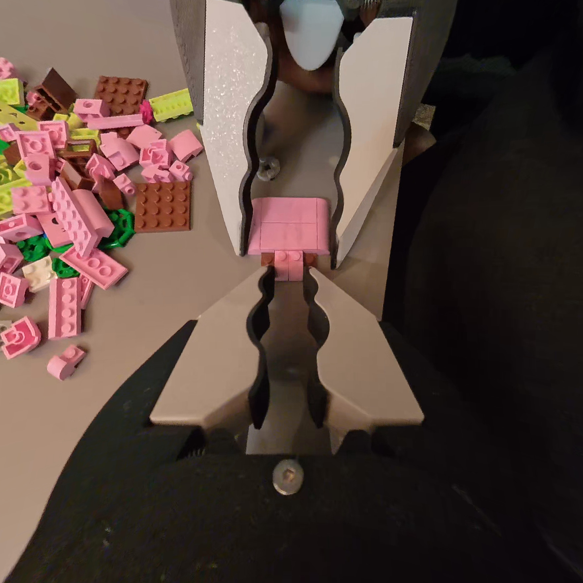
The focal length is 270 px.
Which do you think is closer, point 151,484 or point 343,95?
point 151,484

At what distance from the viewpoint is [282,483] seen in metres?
0.050

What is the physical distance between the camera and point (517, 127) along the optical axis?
13.2cm

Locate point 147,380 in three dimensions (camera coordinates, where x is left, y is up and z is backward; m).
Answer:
(0.039, -0.024, -0.073)

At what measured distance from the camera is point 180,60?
19.3cm

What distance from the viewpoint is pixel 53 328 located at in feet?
0.455

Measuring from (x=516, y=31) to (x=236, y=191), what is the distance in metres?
0.233

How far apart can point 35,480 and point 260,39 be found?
0.725 ft

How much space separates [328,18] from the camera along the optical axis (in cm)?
11.1

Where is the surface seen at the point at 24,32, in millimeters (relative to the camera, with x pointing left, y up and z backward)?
(195, 189, -198)

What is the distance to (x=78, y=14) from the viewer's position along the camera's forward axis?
0.203m

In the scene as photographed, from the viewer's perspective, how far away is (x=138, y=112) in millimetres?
178

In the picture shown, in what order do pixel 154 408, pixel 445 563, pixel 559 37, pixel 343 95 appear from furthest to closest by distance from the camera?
pixel 559 37, pixel 343 95, pixel 154 408, pixel 445 563

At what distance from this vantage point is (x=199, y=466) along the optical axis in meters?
0.051

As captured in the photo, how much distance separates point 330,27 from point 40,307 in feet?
0.662

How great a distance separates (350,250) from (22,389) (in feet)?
0.635

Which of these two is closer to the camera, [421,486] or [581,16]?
[421,486]

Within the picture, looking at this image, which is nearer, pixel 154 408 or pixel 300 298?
pixel 154 408

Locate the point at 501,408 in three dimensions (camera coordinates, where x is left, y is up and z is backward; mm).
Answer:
(-81, -45, -101)

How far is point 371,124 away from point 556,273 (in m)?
0.090

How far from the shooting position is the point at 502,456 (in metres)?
0.098

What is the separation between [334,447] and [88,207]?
0.180 m

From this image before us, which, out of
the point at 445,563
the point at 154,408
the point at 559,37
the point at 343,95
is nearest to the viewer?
the point at 445,563
